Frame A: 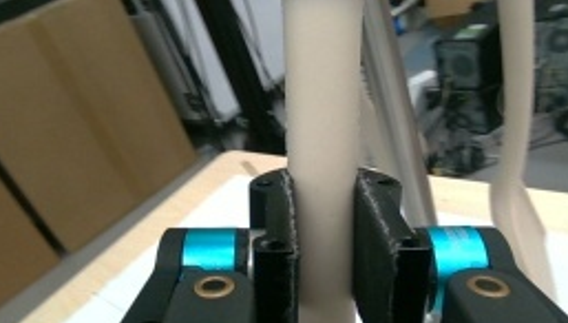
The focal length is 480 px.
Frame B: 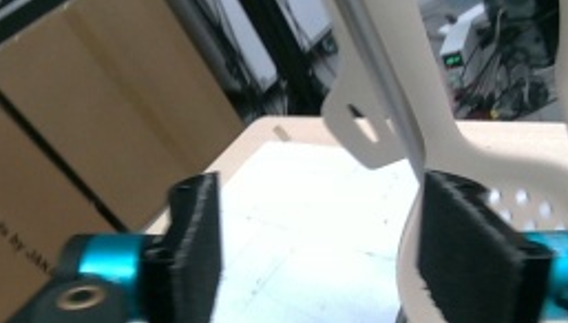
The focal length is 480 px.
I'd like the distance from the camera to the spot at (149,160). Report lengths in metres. 2.07 metres
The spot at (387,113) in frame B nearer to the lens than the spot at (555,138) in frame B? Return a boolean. true
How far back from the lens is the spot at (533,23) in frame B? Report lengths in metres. 1.52 metres
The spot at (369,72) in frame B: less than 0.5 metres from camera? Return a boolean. true
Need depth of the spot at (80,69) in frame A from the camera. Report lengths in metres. 1.91 metres
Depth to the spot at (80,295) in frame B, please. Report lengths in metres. 0.07 metres
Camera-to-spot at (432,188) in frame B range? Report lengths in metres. 0.10 metres
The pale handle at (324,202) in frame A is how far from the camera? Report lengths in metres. 0.09 metres
